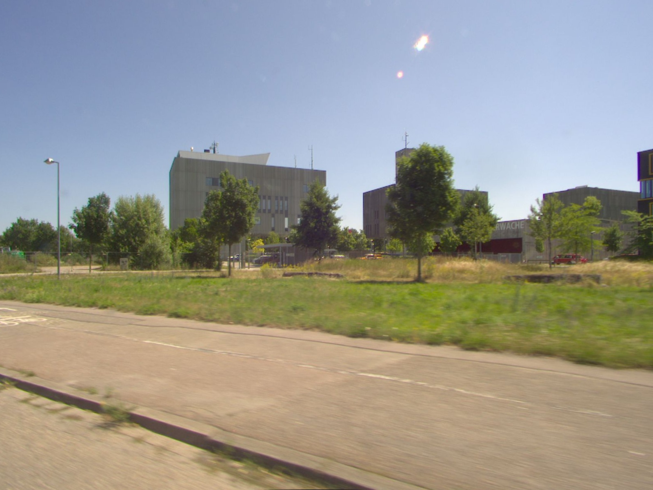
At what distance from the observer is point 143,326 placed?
7640mm

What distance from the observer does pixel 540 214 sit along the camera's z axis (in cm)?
3661

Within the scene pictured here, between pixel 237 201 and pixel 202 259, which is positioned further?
pixel 202 259

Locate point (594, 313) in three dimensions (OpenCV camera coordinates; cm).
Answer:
(600, 149, 921)

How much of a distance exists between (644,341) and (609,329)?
1327mm

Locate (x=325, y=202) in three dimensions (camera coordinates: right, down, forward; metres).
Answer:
(-0.18, -4.25, 41.71)

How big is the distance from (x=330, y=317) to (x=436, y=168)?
14458 mm

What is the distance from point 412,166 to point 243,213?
39.3ft

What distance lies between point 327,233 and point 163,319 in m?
33.4

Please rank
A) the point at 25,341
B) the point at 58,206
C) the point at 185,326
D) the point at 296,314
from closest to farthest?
1. the point at 25,341
2. the point at 185,326
3. the point at 296,314
4. the point at 58,206

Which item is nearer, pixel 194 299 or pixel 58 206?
pixel 194 299

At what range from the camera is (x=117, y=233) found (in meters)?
46.4

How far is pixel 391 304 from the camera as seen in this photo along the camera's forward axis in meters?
10.8

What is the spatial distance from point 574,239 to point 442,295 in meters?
41.5

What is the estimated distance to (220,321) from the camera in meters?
8.16

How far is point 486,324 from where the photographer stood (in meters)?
7.66

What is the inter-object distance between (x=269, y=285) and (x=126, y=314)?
8.71 meters

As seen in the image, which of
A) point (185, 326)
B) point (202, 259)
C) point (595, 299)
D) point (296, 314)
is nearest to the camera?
point (185, 326)

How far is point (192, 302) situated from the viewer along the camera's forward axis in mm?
10618

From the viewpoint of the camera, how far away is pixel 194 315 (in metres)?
8.69

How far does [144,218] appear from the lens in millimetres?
46611

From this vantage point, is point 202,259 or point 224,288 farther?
point 202,259

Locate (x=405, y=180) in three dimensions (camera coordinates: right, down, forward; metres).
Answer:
(4.11, -3.25, 21.28)
